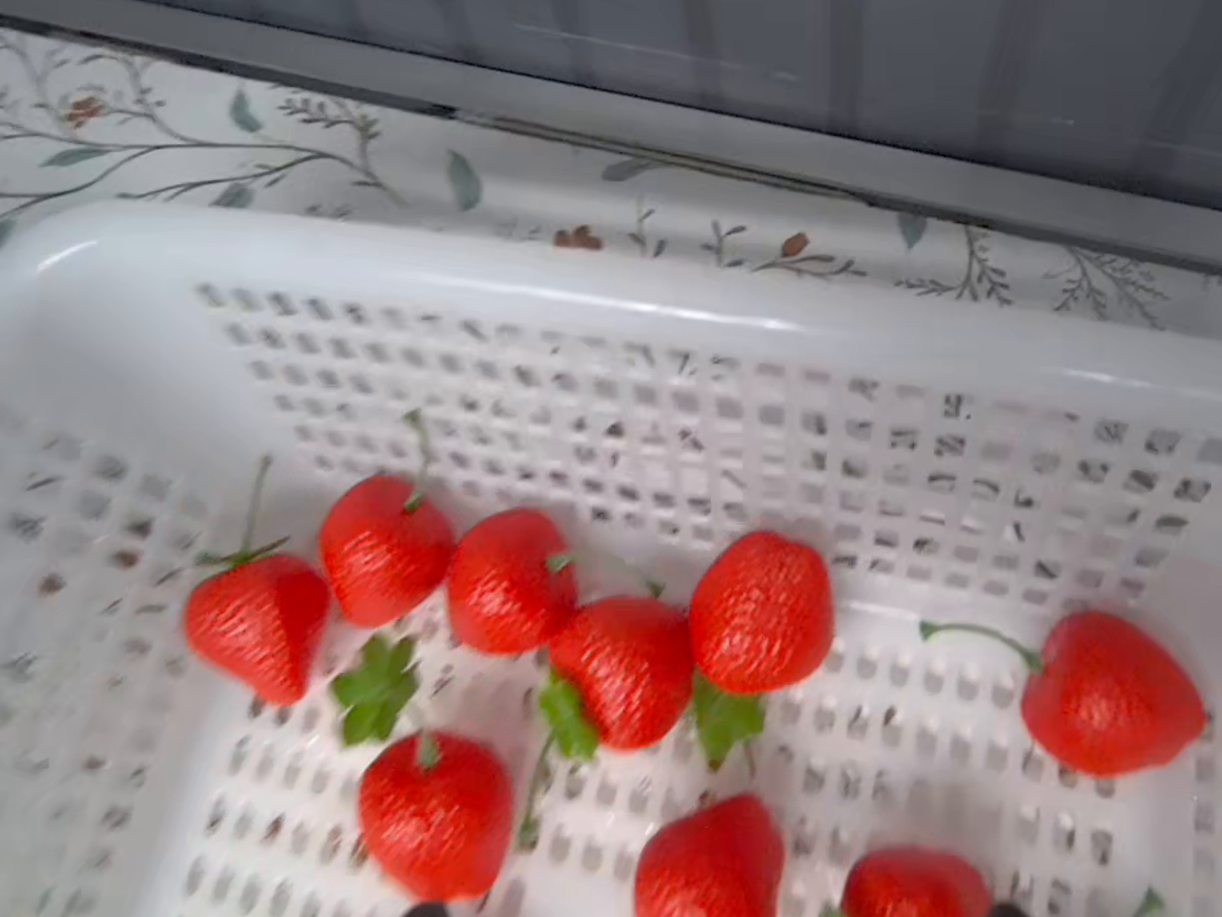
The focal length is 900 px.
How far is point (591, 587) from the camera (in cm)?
27.2
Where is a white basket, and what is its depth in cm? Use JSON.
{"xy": [11, 896], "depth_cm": 22.3}
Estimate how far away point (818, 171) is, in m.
0.340
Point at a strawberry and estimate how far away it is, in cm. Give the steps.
Pixel: (1114, 712)
Edge pixels: (1024, 718), (1120, 618)
Apparent size = √((1120 - 1024)² + (718 - 618)²) = 139 px
Real size ≈ 3.4 cm
Depth = focal length · real size / apparent size = 900 · 3.4 / 139 = 22.0 cm
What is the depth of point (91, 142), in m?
0.374
